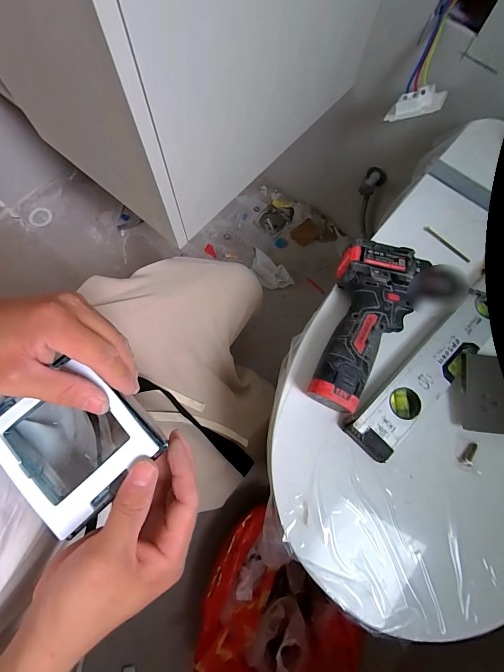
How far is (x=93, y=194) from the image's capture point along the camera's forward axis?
37.28 inches

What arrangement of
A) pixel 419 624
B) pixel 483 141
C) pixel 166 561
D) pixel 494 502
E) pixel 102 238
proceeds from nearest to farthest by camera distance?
1. pixel 166 561
2. pixel 419 624
3. pixel 494 502
4. pixel 483 141
5. pixel 102 238

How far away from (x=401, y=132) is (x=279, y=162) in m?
0.313

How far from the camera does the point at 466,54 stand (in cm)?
46.3

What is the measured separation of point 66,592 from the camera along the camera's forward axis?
0.636 feet

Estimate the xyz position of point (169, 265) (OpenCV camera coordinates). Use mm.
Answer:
(-147, -124, 546)

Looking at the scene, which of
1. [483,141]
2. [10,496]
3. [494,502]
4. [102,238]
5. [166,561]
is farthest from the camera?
[102,238]

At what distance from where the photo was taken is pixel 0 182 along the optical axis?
2.886 feet

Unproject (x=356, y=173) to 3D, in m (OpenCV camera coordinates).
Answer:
(0.261, -0.408, 0.773)

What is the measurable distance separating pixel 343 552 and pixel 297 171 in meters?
0.850

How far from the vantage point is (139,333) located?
49.4 cm

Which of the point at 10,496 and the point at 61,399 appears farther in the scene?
the point at 10,496

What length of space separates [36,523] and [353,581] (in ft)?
0.989

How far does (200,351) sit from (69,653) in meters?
0.384

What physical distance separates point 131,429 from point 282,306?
0.654 meters

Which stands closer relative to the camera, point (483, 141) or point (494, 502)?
point (494, 502)

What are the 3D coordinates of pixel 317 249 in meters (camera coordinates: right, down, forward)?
(0.192, -0.255, 0.910)

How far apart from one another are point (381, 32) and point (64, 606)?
91.5 cm

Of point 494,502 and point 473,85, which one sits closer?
point 494,502

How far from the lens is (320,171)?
32.19 inches

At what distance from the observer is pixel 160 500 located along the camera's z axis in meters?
0.275

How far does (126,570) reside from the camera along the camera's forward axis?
207mm

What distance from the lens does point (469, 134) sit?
18.23 inches
